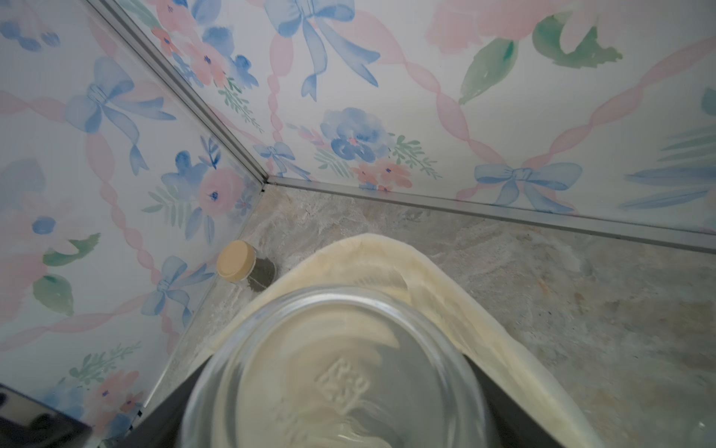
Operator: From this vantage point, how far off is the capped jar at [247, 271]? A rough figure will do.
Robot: Close to 524 mm.
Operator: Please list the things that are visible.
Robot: Clear round container, cream-coloured item, small lidded jar, floral panels, mottled surface
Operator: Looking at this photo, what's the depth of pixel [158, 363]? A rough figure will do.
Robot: I'd estimate 656 mm.
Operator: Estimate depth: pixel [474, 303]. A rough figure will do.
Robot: Somewhere near 166 mm.
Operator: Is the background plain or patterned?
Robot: The background is patterned.
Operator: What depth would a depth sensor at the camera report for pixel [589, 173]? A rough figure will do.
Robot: Maybe 376 mm.
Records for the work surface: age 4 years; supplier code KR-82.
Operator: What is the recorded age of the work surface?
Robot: 4 years
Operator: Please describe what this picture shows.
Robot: A clear round container fills the foreground in front of a cream-coloured item and a small tan-lidded jar, on a mottled surface bordered by panels with flowers and blue bows.
